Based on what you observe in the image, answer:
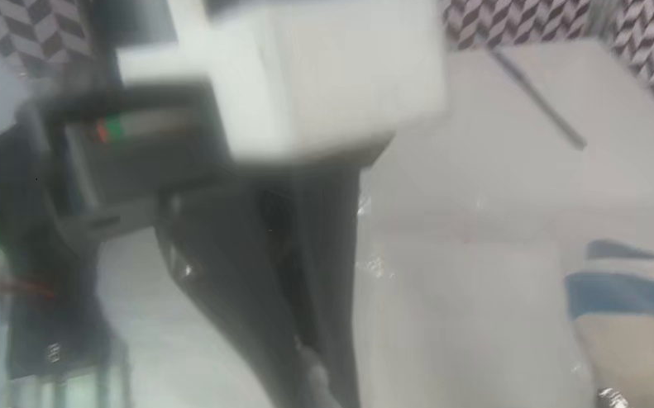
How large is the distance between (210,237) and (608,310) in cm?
47.7

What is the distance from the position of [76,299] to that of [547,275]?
43.3 cm

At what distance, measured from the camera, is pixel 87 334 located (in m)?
0.46

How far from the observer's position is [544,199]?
622mm

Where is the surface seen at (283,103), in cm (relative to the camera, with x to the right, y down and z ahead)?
(-0.5, -1.2, 7.6)

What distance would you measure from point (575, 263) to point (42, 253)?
502mm

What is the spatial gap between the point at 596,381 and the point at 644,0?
55.1cm

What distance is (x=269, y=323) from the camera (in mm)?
157

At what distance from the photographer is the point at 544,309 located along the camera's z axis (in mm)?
499

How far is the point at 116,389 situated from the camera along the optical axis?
1.427ft

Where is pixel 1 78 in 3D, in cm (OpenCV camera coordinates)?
(-22.3, -7.8, 40.6)

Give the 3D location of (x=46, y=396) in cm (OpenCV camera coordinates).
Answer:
(-21.2, 13.9, 42.8)

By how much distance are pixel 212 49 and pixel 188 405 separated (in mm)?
394

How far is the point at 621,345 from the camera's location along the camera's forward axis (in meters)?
0.48

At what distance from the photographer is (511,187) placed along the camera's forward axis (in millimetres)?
630

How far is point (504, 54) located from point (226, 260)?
0.77 metres

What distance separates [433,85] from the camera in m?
0.09

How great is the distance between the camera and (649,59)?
763 millimetres
